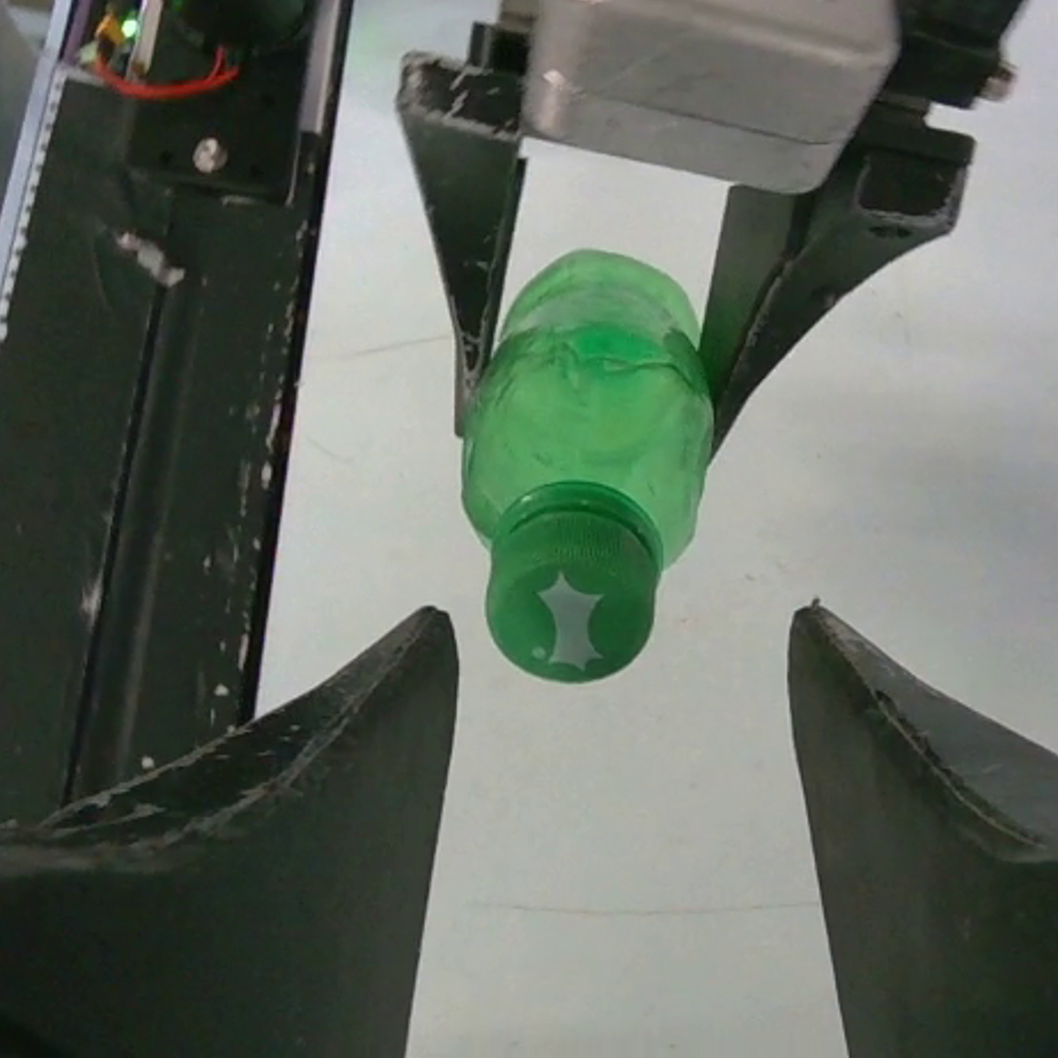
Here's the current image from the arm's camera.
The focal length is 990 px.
Q: Before the grasp: does the small green cap fit within a 2 cm grip aperture?
A: Nope
Q: Which lies at the greater depth: the green bottle or the small green cap?
A: Of the green bottle and the small green cap, the camera is farther from the green bottle.
Q: how wide the green bottle is? Answer in cm.
A: The physical width of the green bottle comes out to 5.3 cm.
